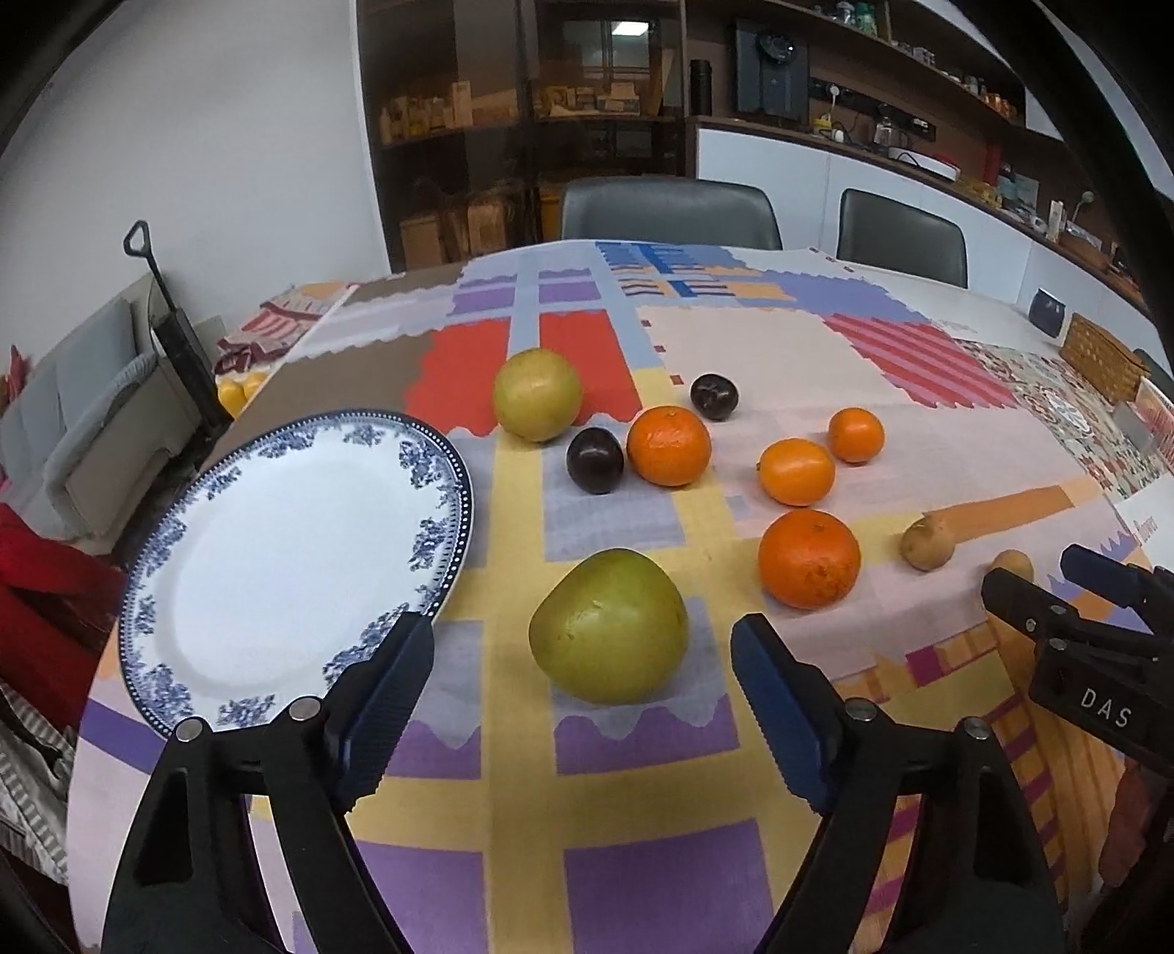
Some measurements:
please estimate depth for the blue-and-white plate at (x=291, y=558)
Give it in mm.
184 millimetres
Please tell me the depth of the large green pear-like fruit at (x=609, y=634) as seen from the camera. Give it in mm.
116 millimetres
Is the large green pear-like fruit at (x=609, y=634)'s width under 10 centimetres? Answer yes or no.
Yes
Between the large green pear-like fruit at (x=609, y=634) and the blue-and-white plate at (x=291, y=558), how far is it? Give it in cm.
16.2 centimetres
